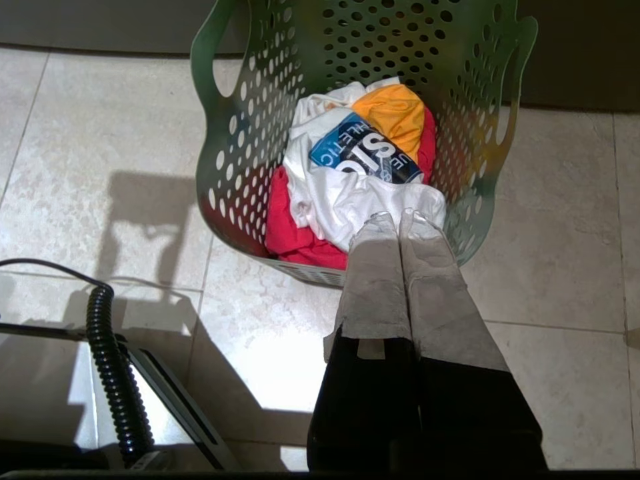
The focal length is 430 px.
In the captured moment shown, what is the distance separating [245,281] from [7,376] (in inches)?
12.73

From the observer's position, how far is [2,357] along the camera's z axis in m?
0.42

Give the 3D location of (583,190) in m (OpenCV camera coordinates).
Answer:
(0.462, -0.088, 0.706)

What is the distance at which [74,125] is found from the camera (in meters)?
0.76

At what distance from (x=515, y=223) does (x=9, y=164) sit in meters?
0.84

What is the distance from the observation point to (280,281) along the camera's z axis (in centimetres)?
68.4

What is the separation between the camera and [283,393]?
25.29 inches

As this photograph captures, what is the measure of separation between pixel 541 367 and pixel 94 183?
30.62 inches

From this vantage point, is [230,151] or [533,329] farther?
[533,329]

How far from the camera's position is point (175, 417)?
409 mm

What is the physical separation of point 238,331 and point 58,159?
16.42 inches

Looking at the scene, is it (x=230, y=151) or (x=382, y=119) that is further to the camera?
(x=382, y=119)

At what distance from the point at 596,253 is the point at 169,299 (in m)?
0.70

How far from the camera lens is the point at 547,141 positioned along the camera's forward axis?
0.73 m

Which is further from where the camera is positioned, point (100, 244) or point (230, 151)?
point (100, 244)

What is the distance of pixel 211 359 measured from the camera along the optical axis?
65.7 centimetres

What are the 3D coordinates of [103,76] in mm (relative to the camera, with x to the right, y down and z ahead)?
(-376, -287, 784)

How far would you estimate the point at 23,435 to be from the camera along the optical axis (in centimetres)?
40.3

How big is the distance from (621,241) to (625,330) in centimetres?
15.1

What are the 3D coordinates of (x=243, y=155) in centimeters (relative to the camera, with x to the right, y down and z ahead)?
(-8.5, -9.5, 48.7)

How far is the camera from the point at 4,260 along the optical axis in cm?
69.2
